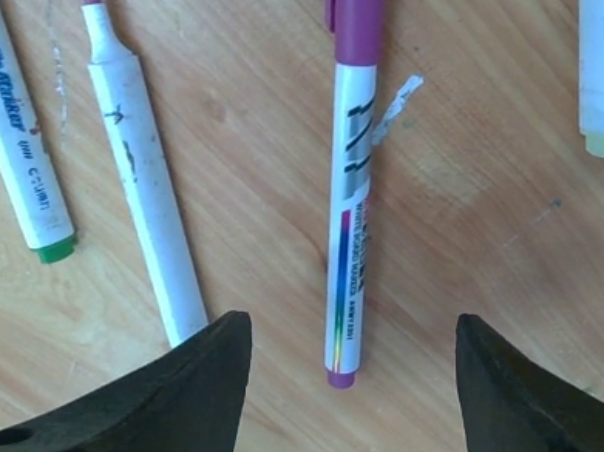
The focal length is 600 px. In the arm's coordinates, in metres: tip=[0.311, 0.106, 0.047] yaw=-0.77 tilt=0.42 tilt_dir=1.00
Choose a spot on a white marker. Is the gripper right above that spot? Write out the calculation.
White marker: at (142, 178)
Spot straight below the gripper: (361, 282)
Offset right in the picture ≈ -0.059 m
Offset up in the picture ≈ 0.029 m
Picture right, in the arm's axes = (cos(yaw), sin(yaw)) = (cos(-0.77), sin(-0.77)) = (0.718, -0.696)
Picture up, in the arm's axes = (-sin(yaw), cos(yaw)) = (0.696, 0.718)
Move = offset right · picture right + offset up · picture up = -0.059 · (0.718, -0.696) + 0.029 · (0.696, 0.718) = (-0.022, 0.062) m
New position = tip + move = (0.311, 0.106) + (-0.022, 0.062) = (0.289, 0.168) m
Length of the move = √((-0.022)² + 0.062²) = 0.066 m
Lined up (within 0.02 m)? 0.066 ≥ 0.02, so no
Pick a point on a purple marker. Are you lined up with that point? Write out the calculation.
Purple marker: at (351, 193)
Spot straight below the gripper: (361, 282)
Offset right in the picture ≈ -0.002 m
Offset up in the picture ≈ 0.027 m
Picture right, in the arm's axes = (cos(yaw), sin(yaw)) = (cos(-0.77), sin(-0.77)) = (0.718, -0.696)
Picture up, in the arm's axes = (-sin(yaw), cos(yaw)) = (0.696, 0.718)
Move = offset right · picture right + offset up · picture up = -0.002 · (0.718, -0.696) + 0.027 · (0.696, 0.718) = (0.017, 0.021) m
New position = tip + move = (0.311, 0.106) + (0.017, 0.021) = (0.328, 0.127) m
Length of the move = √(0.017² + 0.021²) = 0.027 m
Lined up (within 0.02 m)? 0.027 ≥ 0.02, so no
